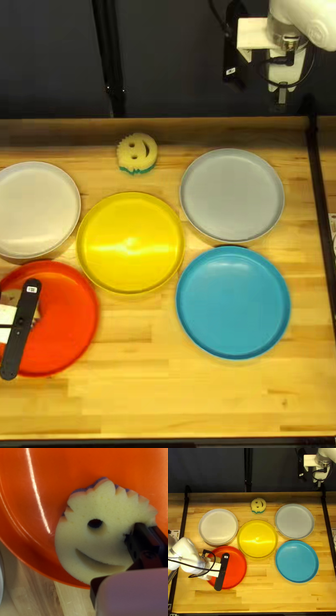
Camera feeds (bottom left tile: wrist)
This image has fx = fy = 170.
The depth offset of the red plate @ (53, 485) relative to the pale yellow smiling sponge @ (112, 507) is 2.7 centimeters.
Looking through the camera, the spot at (53, 563) is about 20.1 centimeters away.
The Euclidean distance from the red plate @ (53, 485) to the pale yellow smiling sponge @ (112, 507) measures 6.8 centimeters.
